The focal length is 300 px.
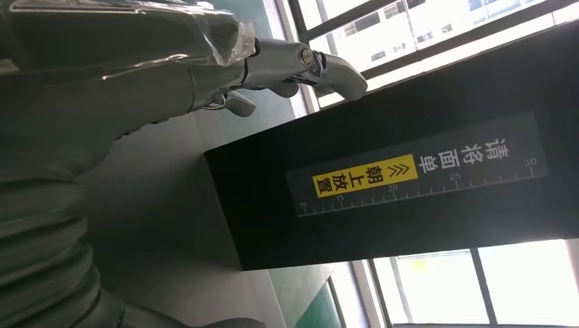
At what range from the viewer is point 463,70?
201 mm

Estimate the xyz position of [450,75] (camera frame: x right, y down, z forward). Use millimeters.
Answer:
(113, -64, 206)

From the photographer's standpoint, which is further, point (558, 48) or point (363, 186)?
point (363, 186)

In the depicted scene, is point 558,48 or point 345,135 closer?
point 558,48

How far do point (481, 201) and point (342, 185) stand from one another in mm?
105

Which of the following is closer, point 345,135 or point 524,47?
point 524,47

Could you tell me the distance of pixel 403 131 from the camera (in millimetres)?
228

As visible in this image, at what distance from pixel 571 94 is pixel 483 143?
0.052 metres

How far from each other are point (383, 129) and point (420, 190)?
56mm

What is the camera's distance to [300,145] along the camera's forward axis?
274mm

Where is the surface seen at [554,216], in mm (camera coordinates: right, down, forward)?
(175, 33, 193)

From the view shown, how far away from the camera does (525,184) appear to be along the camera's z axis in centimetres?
19.7

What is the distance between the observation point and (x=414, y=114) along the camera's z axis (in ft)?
0.727

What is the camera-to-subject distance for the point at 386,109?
231 millimetres

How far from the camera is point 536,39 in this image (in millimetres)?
179

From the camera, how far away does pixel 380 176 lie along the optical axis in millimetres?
243

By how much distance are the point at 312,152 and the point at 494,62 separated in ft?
0.487

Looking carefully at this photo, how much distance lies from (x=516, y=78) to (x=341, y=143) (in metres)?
0.127

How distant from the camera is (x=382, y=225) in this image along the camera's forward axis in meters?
0.251

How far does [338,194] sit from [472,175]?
0.343ft

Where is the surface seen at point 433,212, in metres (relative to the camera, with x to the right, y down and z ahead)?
(0.112, 0.036, 0.229)
